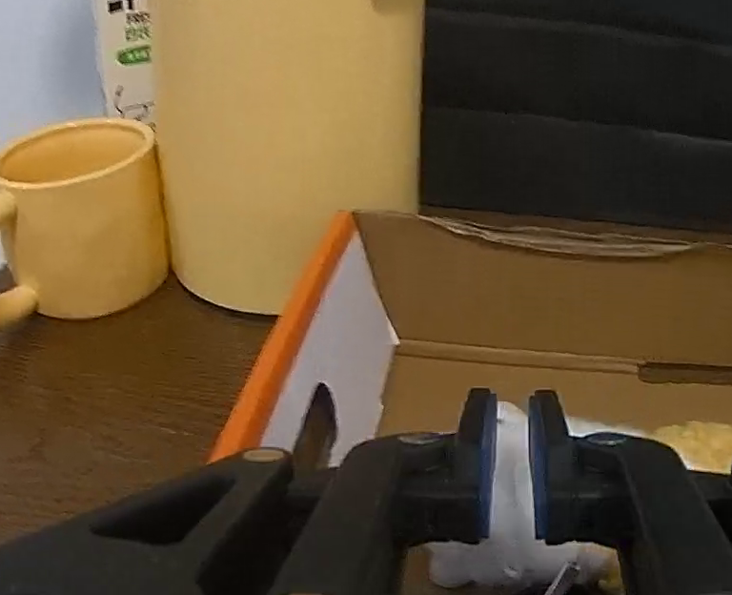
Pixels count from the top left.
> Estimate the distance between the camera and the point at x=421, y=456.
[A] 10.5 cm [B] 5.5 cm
A
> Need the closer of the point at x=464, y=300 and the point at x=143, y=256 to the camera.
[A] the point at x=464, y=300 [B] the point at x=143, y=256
A
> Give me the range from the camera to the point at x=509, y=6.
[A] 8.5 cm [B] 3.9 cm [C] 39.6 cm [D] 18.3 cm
C
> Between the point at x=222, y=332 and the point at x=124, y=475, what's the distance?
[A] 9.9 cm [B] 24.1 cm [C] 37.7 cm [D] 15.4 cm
A
